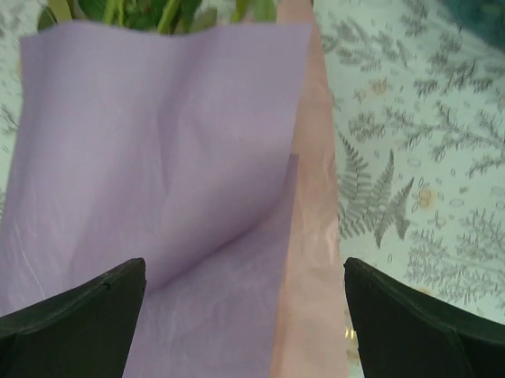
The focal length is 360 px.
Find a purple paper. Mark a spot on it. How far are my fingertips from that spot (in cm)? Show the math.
Where the fingertips would meet: pixel (243, 266), depth ~ 14.9 cm
Purple paper: pixel (153, 146), depth ~ 23.9 cm
Ahead = object depth - fingertip depth = 23.9 - 14.9 = 9.0 cm
Right of the fingertips ~ -6.2 cm
Down from the fingertips ~ -6.9 cm
Straight-line distance = sqrt(ahead**2 + right**2 + down**2) = sqrt(9.0**2 + (-6.2)**2 + (-6.9)**2) = 12.9 cm
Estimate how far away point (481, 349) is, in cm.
6.2
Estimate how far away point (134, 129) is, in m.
0.240
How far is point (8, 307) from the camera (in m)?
0.266
